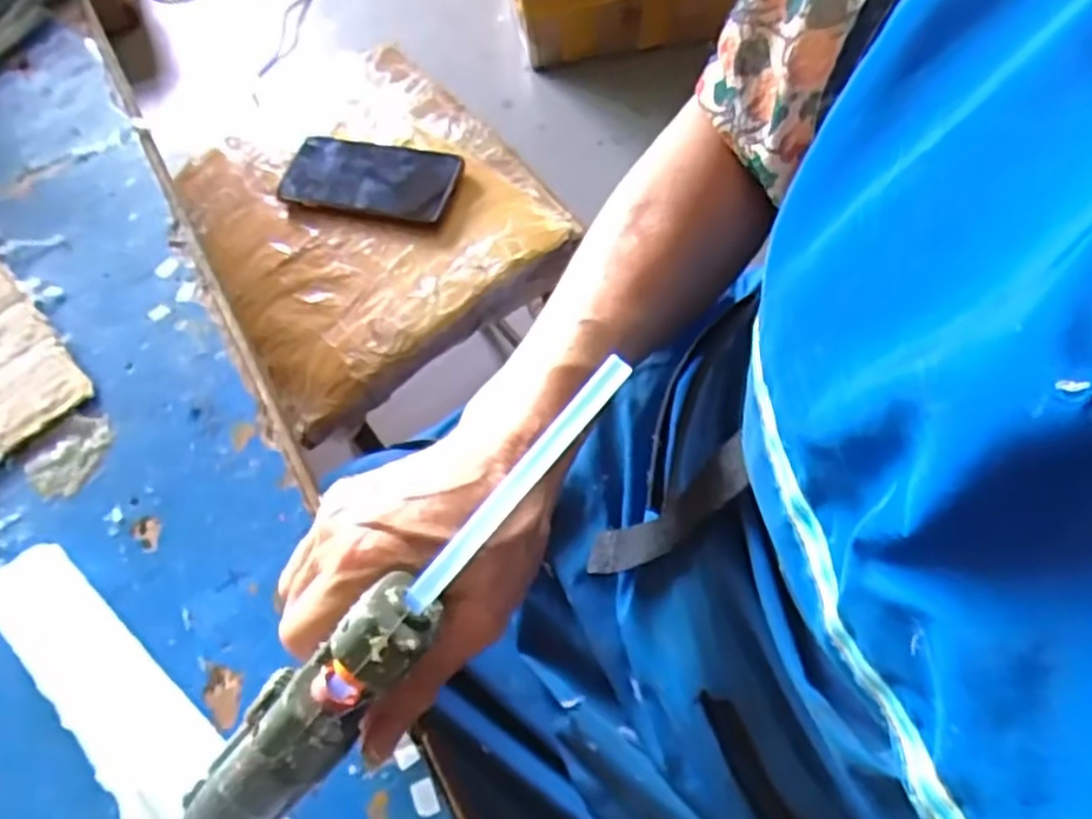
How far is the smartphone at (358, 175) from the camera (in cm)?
69.6
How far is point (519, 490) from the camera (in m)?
0.211
